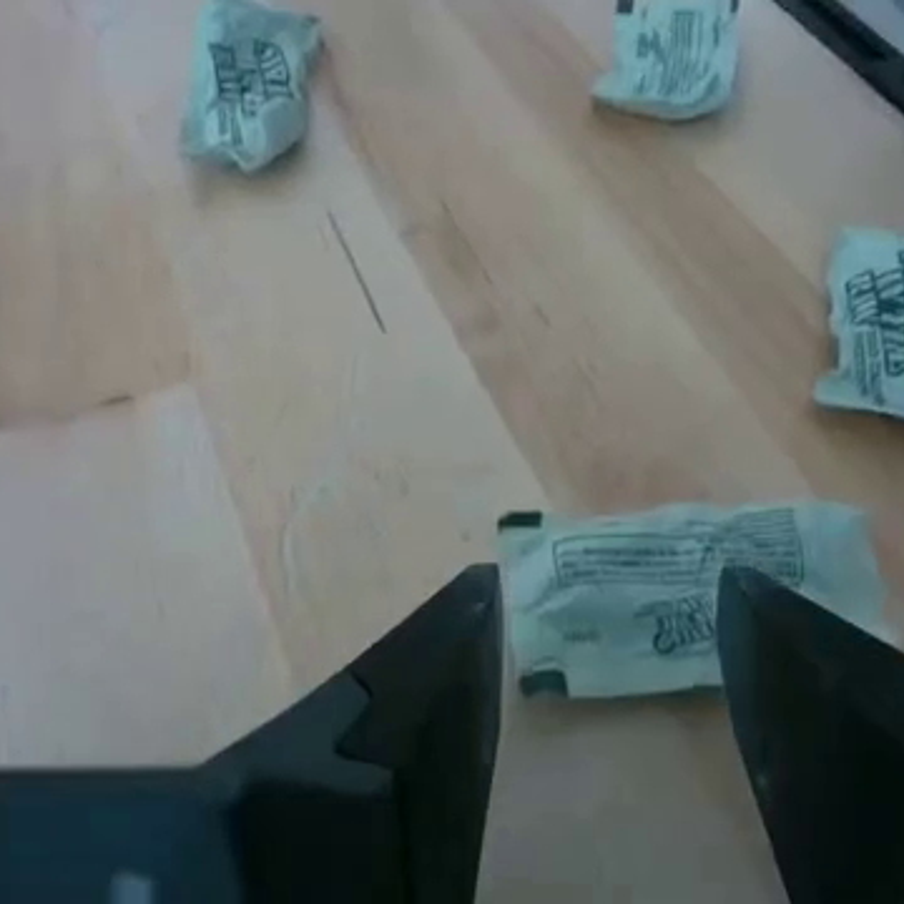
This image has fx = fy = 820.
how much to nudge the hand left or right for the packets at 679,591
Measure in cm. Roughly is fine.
1 centimeter to the right
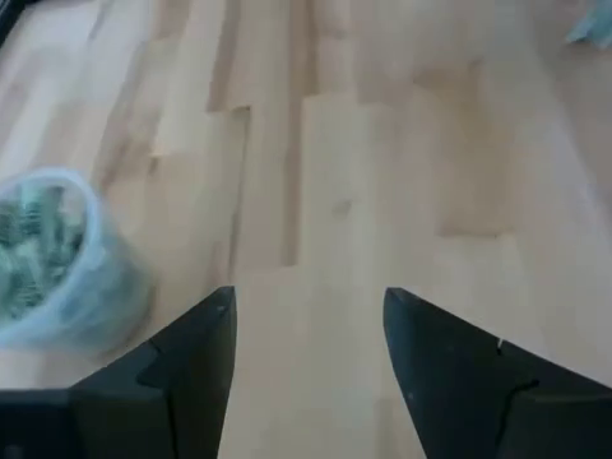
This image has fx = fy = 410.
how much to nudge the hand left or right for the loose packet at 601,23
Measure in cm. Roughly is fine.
23 centimeters to the right
